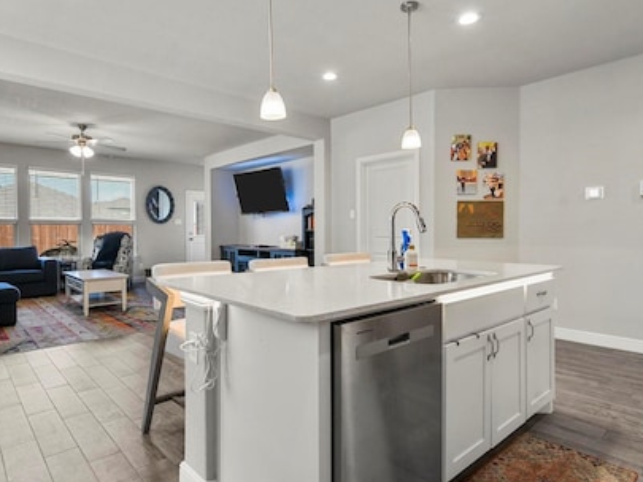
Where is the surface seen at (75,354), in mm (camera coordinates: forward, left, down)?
(3492, 2133, 979)

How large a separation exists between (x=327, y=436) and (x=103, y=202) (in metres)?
8.23

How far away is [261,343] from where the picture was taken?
1386 mm

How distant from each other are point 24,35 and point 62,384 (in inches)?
102

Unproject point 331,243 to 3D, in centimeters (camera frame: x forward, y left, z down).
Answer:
(557, -11, 3)

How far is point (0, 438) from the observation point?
211 centimetres

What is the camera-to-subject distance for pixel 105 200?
809 cm

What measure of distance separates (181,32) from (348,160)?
275 centimetres

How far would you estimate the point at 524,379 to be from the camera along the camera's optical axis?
2.22 m

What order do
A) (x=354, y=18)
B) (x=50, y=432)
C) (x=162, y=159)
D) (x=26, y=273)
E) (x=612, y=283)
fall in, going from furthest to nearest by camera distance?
1. (x=162, y=159)
2. (x=26, y=273)
3. (x=612, y=283)
4. (x=354, y=18)
5. (x=50, y=432)

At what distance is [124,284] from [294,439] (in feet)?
15.2

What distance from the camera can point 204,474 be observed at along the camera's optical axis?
5.34 feet

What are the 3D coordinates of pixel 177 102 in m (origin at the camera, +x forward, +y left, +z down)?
(4.00, 1.43, -1.37)

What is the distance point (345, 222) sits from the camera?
5.41 metres

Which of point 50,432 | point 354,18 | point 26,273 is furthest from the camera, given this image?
point 26,273

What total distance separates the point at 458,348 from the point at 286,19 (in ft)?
7.98

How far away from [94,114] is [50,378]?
357 cm

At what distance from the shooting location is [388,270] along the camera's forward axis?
2.37 meters

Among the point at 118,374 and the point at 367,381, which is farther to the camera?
the point at 118,374

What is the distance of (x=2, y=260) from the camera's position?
6.02 meters

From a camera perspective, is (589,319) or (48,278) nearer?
(589,319)

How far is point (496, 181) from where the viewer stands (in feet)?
14.5

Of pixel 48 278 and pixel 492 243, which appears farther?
pixel 48 278
